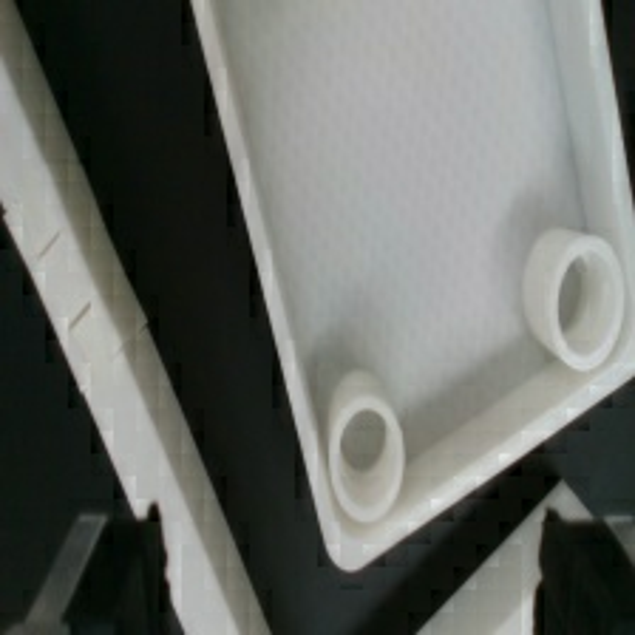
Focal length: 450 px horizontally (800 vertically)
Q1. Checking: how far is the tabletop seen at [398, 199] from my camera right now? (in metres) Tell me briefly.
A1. Estimated at 0.212 metres.

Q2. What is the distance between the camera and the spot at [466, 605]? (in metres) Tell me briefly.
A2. Approximately 0.226 metres.

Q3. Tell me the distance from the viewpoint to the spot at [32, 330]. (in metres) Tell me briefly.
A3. 0.212 metres, roughly.

